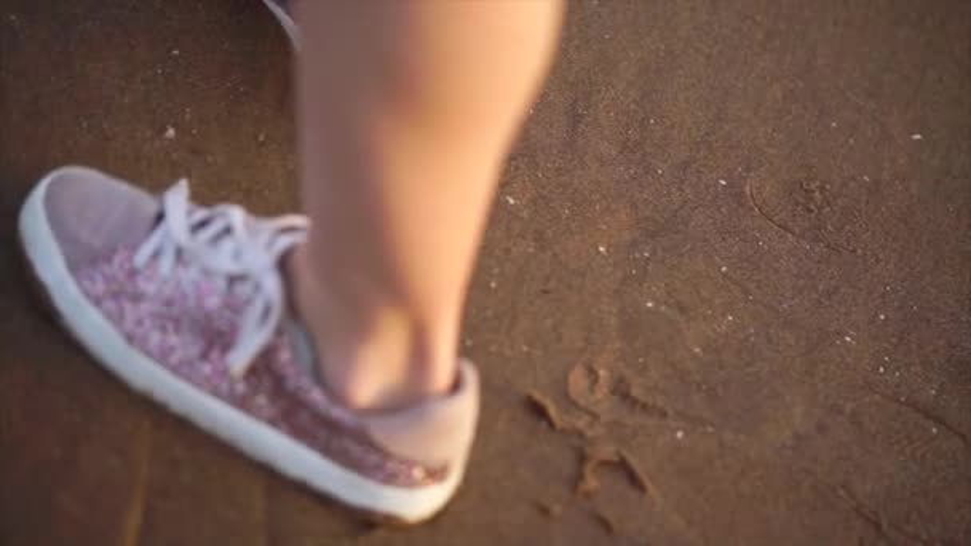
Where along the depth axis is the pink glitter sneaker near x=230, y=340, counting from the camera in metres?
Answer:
0.784 m.
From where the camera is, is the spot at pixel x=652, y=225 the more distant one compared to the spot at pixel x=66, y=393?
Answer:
Yes.
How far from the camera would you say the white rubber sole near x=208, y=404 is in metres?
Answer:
0.786 m.
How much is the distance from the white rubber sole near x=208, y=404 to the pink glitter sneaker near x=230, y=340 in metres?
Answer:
0.033 m.
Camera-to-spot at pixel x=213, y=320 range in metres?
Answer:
0.784 m.
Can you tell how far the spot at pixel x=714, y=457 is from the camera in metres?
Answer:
0.881 m.
